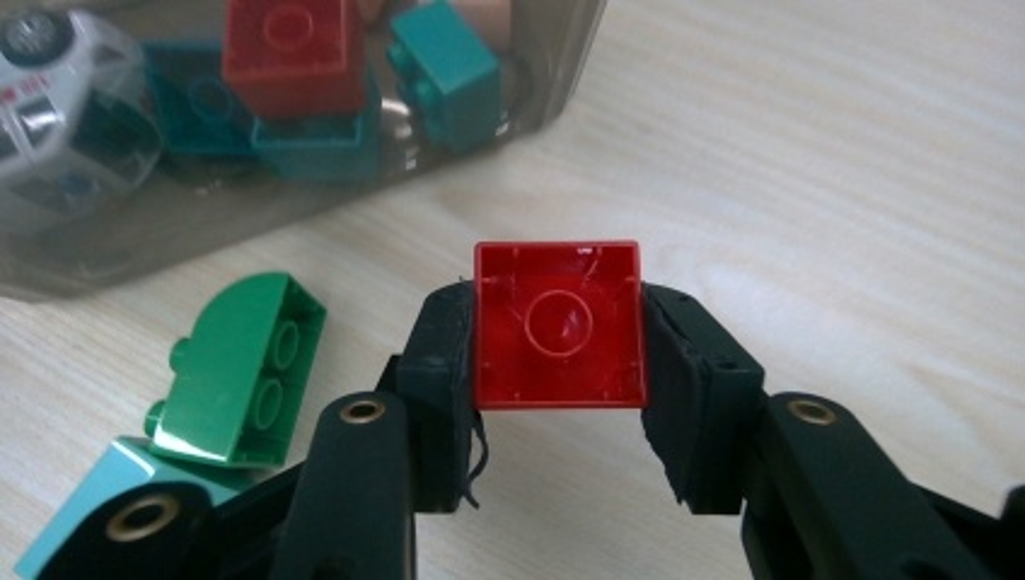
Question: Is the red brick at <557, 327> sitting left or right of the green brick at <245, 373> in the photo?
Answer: right

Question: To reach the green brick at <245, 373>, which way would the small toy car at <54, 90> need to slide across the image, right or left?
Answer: right

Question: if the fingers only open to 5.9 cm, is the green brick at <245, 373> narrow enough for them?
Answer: yes

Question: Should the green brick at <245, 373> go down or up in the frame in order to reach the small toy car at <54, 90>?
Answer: up

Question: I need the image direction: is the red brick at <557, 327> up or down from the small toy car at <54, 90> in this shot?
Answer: down

